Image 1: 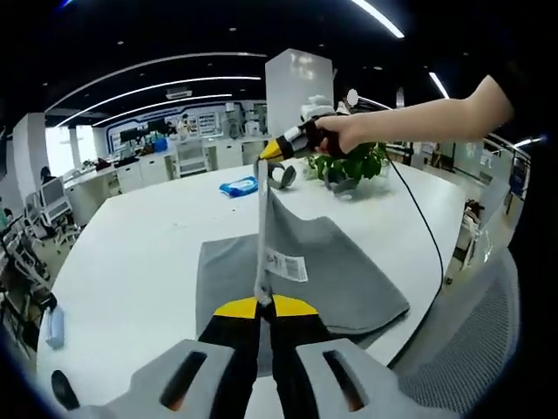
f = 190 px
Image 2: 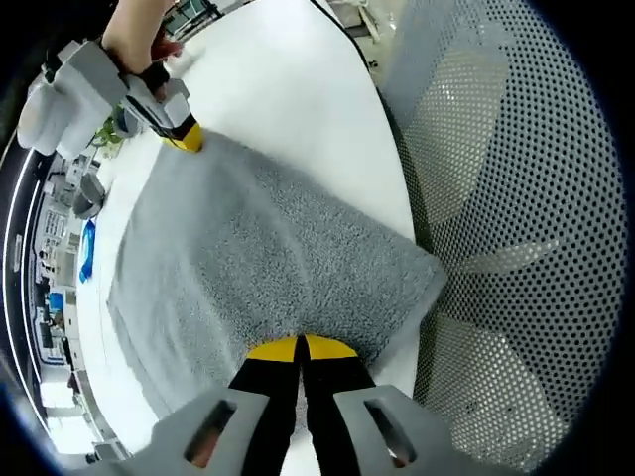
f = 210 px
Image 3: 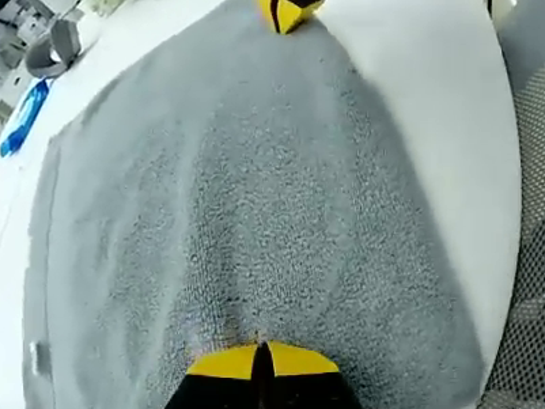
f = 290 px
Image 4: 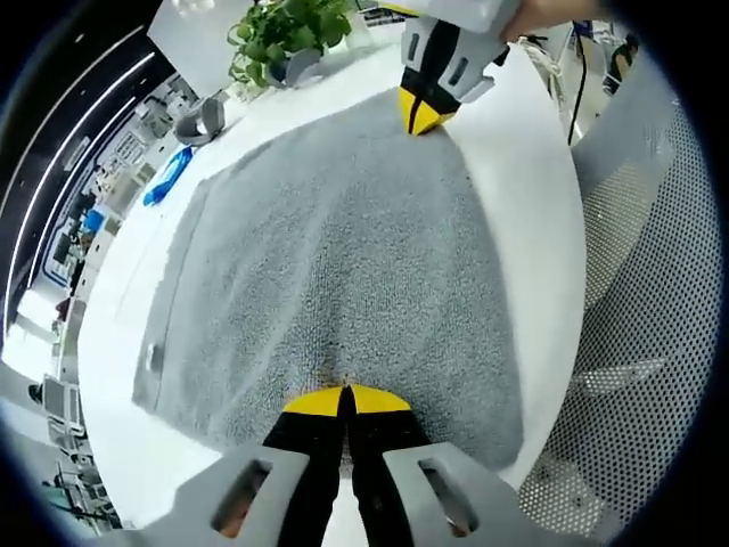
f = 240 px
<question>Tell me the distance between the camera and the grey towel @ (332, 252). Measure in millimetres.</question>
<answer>152 mm.</answer>
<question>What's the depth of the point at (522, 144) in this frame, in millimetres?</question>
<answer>156 mm.</answer>
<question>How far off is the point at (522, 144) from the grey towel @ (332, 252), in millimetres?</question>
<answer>198 mm.</answer>
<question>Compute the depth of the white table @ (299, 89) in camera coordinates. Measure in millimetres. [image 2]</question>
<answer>171 mm.</answer>
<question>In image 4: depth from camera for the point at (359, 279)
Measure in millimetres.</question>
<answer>140 mm.</answer>
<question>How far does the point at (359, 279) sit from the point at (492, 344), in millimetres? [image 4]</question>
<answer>82 mm.</answer>
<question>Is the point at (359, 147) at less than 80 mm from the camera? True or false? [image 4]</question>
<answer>False.</answer>
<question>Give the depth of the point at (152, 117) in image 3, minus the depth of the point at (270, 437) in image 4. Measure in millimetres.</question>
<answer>139 mm.</answer>
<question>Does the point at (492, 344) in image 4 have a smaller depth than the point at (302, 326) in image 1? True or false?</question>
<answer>False.</answer>
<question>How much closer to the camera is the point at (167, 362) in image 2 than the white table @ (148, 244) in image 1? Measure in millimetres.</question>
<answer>293 mm.</answer>
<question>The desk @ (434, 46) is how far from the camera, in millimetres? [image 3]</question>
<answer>148 mm.</answer>
